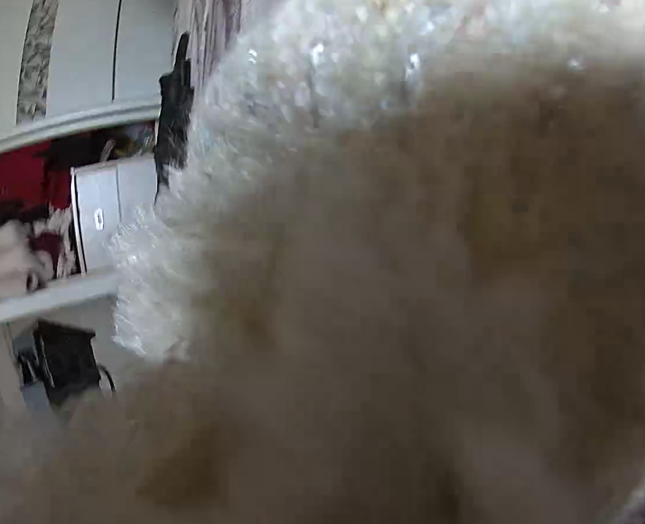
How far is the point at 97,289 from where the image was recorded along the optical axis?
132.7 cm

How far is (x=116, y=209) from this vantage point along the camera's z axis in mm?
1350

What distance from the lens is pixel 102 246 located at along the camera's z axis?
1356mm

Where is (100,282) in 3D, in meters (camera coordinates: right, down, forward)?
(-0.946, 0.065, 1.335)

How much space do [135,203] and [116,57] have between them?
66.7 centimetres

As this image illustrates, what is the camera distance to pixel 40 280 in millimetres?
1222

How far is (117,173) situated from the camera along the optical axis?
1322 mm

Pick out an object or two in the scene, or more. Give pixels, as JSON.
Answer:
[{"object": "white garment", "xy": [401, 285]}]

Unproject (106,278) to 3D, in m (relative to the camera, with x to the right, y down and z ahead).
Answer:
(-0.924, 0.049, 1.353)

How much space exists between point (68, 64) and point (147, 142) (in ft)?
1.822

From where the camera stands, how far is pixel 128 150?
4.530 feet

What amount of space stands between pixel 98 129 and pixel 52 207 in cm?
39.5

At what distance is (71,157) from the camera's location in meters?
1.256

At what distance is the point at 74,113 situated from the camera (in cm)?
116.4
